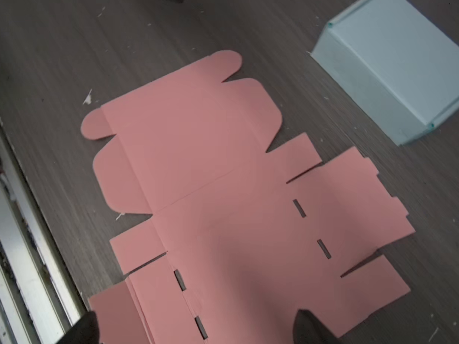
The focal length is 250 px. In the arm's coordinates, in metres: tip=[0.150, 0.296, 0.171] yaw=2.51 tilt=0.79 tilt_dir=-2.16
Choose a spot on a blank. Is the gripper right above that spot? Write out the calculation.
Blank: pixel (225, 187)
Spot straight below the gripper: (203, 289)
Error right in the picture: about 0.025 m
Error up in the picture: about 0.099 m
Picture right, in the arm's axes = (cos(yaw), sin(yaw)) = (cos(2.51), sin(2.51)) = (-0.807, 0.590)
Picture up, in the arm's axes = (-sin(yaw), cos(yaw)) = (-0.590, -0.807)
Move = error right * picture right + error up * picture up = 0.025 * (-0.807, 0.590) + 0.099 * (-0.590, -0.807) = (-0.079, -0.065) m
Goal = tip + move = (0.150, 0.296) + (-0.079, -0.065) = (0.071, 0.231) m
Length of the move = sqrt((-0.079)^2 + (-0.065)^2) = 0.102 m
Lined up (within 0.02 m)? 0.102 >= 0.02, so no
